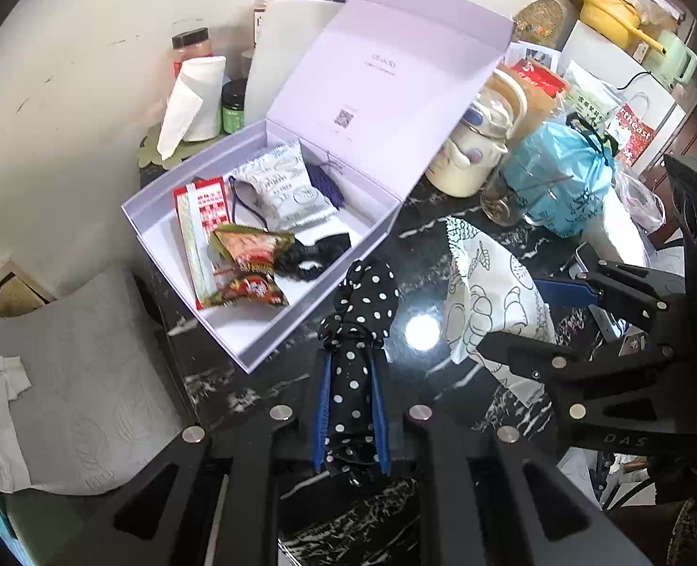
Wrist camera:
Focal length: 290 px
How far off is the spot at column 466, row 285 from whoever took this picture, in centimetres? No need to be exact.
14 cm from the camera.
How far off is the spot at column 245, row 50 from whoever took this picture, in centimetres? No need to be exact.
38 cm from the camera.
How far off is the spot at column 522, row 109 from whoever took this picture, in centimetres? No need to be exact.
31 cm from the camera.
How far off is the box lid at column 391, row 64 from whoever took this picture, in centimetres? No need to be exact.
28 cm from the camera.
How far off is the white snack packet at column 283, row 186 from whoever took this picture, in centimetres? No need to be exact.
33 cm from the camera.
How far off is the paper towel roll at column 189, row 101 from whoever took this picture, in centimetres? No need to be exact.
33 cm from the camera.
